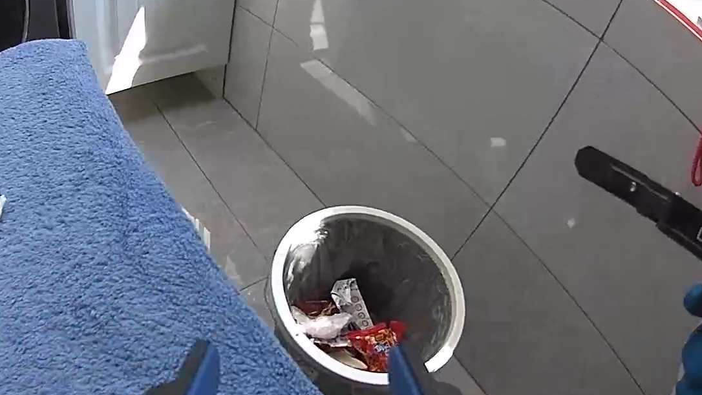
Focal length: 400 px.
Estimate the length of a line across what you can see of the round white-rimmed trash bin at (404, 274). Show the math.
True span ~ 24.7 cm
Edge pixels: (273, 259), (460, 334)
Span in the image = sqrt((460 - 273)**2 + (334 - 259)**2) = 201 px
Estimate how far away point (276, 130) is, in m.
0.94
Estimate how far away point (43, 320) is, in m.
0.17
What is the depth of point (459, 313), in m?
0.47
